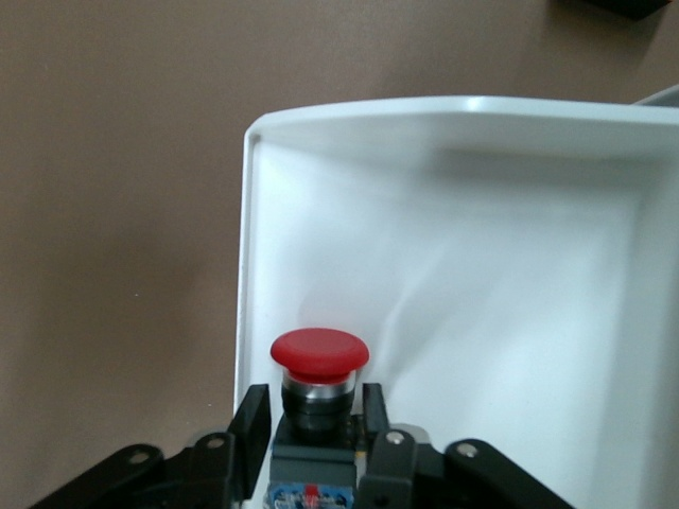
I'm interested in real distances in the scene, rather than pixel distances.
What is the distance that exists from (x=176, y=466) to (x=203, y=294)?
0.235 meters

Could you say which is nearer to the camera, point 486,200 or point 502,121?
point 502,121

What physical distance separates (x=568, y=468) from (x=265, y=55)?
324 millimetres

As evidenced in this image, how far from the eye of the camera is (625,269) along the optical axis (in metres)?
0.176

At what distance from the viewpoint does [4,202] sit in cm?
32.8

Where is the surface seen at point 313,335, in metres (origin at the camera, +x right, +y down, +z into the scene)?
(-0.011, 0.032, 0.165)

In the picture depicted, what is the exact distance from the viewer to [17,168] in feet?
1.063

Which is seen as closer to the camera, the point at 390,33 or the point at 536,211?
the point at 536,211

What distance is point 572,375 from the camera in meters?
0.180

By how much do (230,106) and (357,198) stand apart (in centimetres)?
19.6

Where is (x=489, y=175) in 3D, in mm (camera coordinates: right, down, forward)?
(62, -34, 172)

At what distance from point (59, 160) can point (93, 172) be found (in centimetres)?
2.8

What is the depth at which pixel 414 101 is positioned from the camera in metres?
0.128

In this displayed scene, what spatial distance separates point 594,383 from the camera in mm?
181

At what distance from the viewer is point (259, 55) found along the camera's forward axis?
31.3 centimetres

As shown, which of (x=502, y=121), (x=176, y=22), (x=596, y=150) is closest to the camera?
(x=502, y=121)

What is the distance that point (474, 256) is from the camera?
0.577 feet

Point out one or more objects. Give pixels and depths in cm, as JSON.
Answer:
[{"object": "red button", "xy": [318, 355], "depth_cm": 14.5}]
